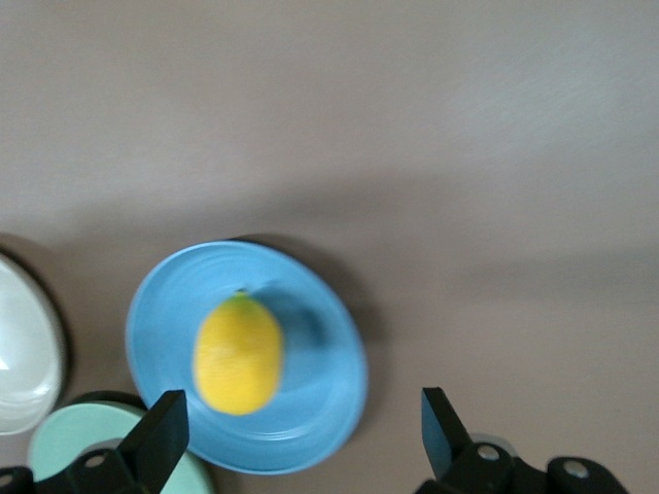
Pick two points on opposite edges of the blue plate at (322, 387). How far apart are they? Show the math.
Physical span ≈ 20.1 cm
Edges: (159, 263), (337, 449)
Span in the image = √((337 - 159)² + (449 - 263)²) = 257 px
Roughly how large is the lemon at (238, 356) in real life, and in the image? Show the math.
Physical span ≈ 8.8 cm
Edges: (232, 414), (245, 291)
Span in the image = √((245 - 232)² + (414 - 291)²) = 124 px
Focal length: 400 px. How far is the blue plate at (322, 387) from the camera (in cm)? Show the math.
Distance from the camera = focal length · physical span / span in the image = 400 · 20.1 / 257 = 31.3 cm
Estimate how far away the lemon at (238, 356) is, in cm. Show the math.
Distance from the camera = focal length · physical span / span in the image = 400 · 8.8 / 124 = 28.4 cm
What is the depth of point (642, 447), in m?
0.273
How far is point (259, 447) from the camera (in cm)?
33.9
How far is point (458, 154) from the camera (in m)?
0.261
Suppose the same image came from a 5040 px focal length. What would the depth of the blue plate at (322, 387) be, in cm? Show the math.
Distance from the camera = focal length · physical span / span in the image = 5040 · 20.1 / 257 = 394.2 cm
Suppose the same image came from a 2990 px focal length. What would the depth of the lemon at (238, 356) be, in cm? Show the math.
Distance from the camera = focal length · physical span / span in the image = 2990 · 8.8 / 124 = 212.2 cm
